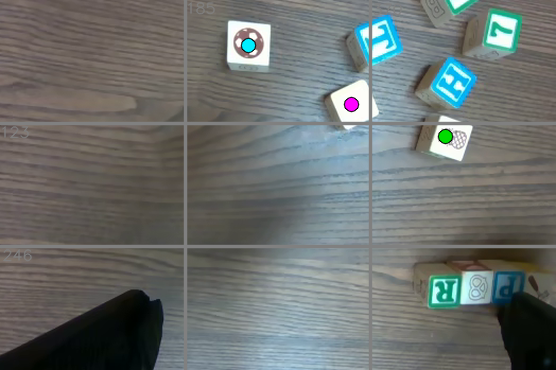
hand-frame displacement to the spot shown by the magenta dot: 2.5 cm to the right, then 1.5 cm up, then 19.5 cm forward
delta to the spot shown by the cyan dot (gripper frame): 5.1 cm to the left, then 5.7 cm up, then 19.8 cm forward
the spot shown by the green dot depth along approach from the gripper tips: 19.9 cm
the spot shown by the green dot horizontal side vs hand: right
